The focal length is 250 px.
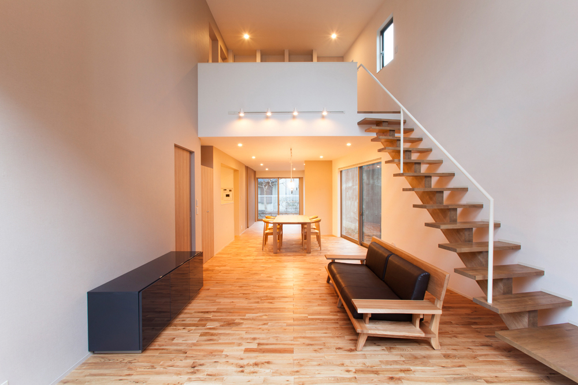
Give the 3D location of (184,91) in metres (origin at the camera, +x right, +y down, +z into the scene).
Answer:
(-1.69, -1.64, 4.12)

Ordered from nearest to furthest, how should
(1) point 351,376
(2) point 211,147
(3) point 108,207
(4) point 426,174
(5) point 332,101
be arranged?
(1) point 351,376
(3) point 108,207
(4) point 426,174
(5) point 332,101
(2) point 211,147

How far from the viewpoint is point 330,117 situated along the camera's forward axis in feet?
15.2

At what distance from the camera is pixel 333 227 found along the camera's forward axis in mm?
8477

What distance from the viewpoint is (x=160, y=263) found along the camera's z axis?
302cm

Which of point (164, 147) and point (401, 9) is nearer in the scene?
point (164, 147)

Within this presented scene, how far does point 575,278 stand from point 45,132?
14.3 feet

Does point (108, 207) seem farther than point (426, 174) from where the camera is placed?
No

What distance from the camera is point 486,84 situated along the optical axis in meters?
2.99

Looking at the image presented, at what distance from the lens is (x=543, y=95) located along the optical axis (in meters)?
2.40

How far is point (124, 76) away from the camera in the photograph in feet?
8.63

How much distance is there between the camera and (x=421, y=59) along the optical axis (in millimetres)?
4211

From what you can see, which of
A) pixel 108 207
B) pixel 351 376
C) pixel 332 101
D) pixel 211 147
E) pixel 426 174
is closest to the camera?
pixel 351 376

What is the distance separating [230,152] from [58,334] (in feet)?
17.0

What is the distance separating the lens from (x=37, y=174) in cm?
175

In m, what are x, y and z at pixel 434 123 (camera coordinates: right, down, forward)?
(2.24, -1.05, 3.90)

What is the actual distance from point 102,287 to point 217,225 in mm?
3850

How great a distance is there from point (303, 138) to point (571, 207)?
3.64 metres

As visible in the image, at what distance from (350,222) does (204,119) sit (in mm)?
4949

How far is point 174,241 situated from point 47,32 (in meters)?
2.79

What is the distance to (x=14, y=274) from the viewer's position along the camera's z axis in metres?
1.58

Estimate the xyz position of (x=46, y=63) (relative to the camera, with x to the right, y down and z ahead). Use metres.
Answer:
(-1.72, -0.91, 1.80)

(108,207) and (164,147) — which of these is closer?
(108,207)
